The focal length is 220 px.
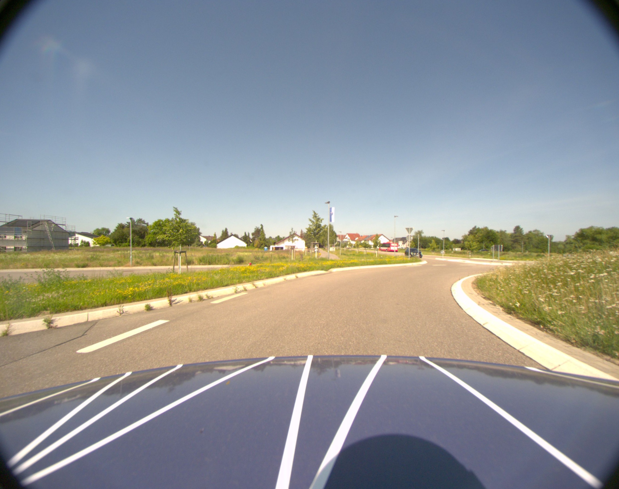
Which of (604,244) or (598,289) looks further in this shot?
(604,244)

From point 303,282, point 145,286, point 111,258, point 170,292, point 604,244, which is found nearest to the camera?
point 170,292

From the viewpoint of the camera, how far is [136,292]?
6570 mm

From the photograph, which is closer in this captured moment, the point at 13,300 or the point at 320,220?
the point at 13,300

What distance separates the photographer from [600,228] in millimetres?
71399

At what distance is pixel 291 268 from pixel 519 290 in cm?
931

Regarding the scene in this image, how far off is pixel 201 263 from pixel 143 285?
1875 centimetres

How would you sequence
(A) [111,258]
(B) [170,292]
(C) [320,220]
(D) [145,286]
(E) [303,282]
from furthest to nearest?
(A) [111,258]
(C) [320,220]
(E) [303,282]
(D) [145,286]
(B) [170,292]

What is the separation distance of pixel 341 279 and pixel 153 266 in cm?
2156

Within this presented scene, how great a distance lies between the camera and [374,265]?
1753 centimetres

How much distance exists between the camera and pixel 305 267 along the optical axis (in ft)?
43.9

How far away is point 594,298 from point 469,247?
4115 centimetres

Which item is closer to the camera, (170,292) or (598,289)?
(598,289)

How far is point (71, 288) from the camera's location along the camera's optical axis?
6.92 metres

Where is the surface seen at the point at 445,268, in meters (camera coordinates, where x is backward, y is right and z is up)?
(-16.97, 10.48, -1.67)

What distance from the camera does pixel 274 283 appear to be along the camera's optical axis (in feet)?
31.0

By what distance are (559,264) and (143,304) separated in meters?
13.7

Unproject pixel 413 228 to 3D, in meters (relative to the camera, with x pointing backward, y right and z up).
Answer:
(-21.84, 10.35, 1.84)

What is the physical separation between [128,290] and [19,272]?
23735 millimetres

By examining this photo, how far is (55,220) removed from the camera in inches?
2306

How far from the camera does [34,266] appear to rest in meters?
21.0

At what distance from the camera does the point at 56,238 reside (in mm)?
59475

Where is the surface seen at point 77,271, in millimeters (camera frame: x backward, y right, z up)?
(-19865, -21357, -2216)
